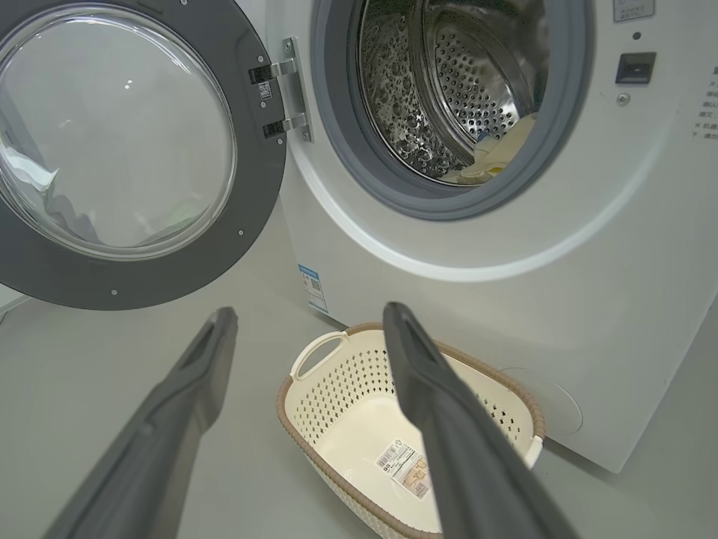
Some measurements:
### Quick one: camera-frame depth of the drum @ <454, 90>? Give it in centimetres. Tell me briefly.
Roughly 60.3 cm.

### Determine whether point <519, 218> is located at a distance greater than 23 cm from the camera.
Yes

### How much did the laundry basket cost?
Can't tell from the photo.

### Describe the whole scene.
A white front-loading washing machine stands on a grey floor with its round door swung open to the left and some pale fabric inside. A cream plastic basket with a brown rim and a label inside it sits on the floor in front. Two dark grey gripper fingers extend into view from the bottom.

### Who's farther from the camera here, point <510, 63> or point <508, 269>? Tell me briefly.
point <510, 63>

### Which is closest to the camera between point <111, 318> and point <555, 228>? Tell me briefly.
The nearer one is point <555, 228>.

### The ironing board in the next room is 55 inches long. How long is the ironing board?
55 inches

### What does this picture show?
A gripper reaches toward a cream laundry basket on the floor in front of an open white front-loading washing machine.

